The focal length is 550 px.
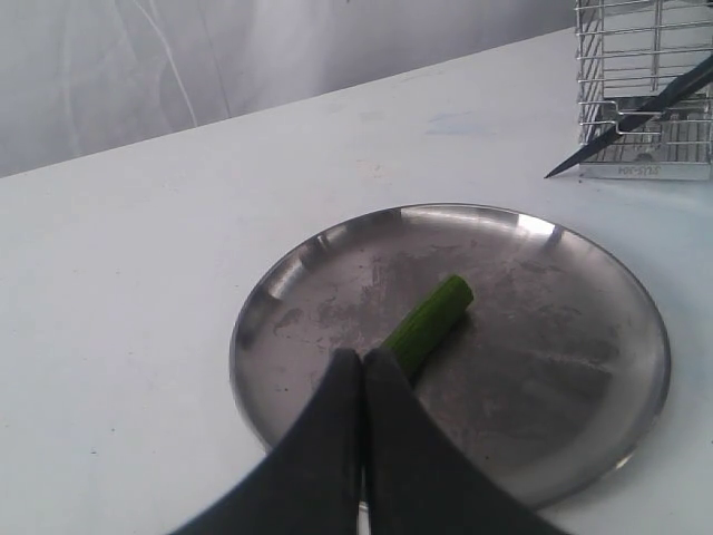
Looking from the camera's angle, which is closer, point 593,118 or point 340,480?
point 340,480

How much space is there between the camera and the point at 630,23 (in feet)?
2.640

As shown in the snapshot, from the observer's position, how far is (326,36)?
74.2 cm

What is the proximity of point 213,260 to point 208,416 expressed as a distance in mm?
157

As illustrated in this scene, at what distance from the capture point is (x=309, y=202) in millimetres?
499

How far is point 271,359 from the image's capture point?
0.336 meters

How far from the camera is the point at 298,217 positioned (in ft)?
1.571

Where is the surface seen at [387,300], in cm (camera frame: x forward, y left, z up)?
(37.3, -2.2, -3.9)

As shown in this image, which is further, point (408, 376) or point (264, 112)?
point (264, 112)

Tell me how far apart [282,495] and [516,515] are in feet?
0.089

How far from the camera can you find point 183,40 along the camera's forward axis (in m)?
0.685

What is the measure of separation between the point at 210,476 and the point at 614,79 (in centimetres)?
56.8

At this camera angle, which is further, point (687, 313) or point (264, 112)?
point (264, 112)

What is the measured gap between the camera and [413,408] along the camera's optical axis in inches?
3.53

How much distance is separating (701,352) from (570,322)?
6.8 centimetres

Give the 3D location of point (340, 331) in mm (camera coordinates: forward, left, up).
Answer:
(352, 9, -57)

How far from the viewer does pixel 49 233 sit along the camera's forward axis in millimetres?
509

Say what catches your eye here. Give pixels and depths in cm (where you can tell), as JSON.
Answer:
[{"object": "plate", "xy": [579, 290], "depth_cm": 35.7}, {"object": "holder", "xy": [646, 67]}]
